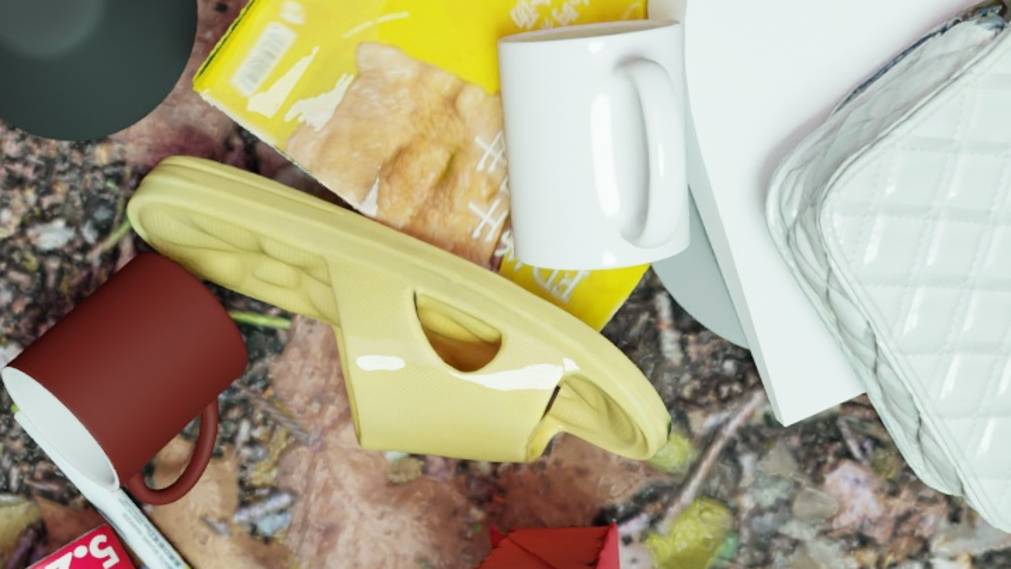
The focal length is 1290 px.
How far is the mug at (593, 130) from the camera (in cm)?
51.6
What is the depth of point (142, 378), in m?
0.55
